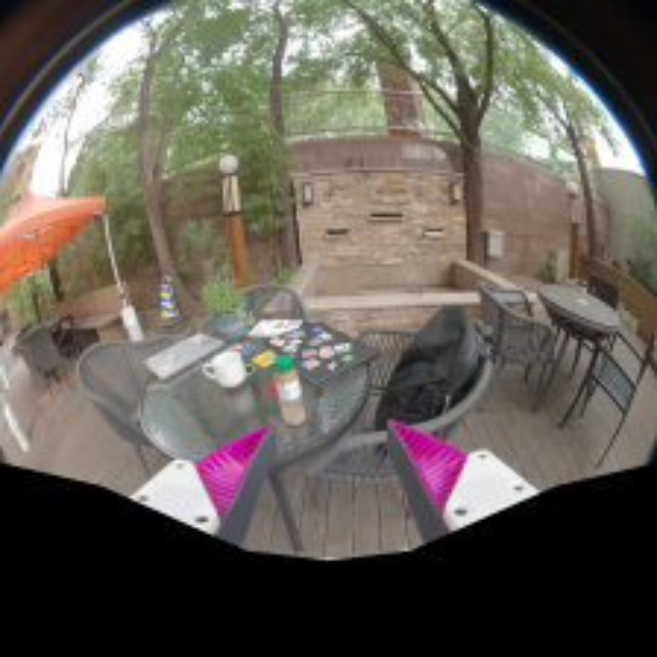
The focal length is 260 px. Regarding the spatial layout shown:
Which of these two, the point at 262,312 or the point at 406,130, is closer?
the point at 262,312

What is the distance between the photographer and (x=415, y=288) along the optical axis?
146.42 inches

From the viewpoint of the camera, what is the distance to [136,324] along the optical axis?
3131 millimetres

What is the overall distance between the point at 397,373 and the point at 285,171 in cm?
306.2

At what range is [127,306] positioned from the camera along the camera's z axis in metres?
3.10

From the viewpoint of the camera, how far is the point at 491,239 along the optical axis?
3238mm

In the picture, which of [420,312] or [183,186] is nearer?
[420,312]

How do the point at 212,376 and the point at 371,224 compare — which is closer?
the point at 212,376

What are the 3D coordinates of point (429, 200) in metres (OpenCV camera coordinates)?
(1.462, -1.825, 3.182)

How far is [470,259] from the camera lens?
3366 millimetres

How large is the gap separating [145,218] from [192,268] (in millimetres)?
1333

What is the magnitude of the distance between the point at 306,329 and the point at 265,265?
2950mm

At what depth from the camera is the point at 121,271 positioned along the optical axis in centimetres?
389.5

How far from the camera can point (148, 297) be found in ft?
13.84

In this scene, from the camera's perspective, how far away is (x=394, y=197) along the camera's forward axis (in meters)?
3.25

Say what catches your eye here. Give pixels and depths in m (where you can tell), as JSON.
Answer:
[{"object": "round glass table", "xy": [183, 420]}, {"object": "bottle", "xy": [288, 394], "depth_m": 0.551}]

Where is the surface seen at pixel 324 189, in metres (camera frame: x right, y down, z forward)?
(-0.063, -1.991, 3.331)

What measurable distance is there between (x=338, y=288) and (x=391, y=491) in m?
2.93
